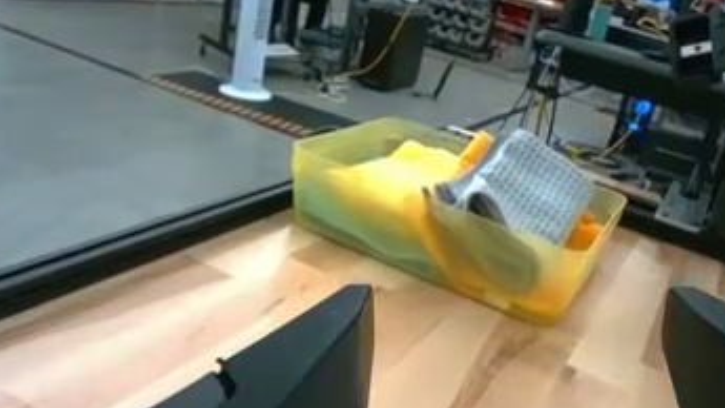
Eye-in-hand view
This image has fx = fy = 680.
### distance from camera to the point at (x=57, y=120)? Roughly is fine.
Close to 2.86 metres.

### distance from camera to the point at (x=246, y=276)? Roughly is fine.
Close to 0.43 metres.

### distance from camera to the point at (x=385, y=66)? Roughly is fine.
Close to 3.98 metres.

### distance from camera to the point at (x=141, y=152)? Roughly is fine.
Close to 2.69 metres.

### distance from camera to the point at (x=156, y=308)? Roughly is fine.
Close to 0.38 metres.

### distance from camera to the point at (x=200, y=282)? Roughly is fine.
Close to 0.41 metres.

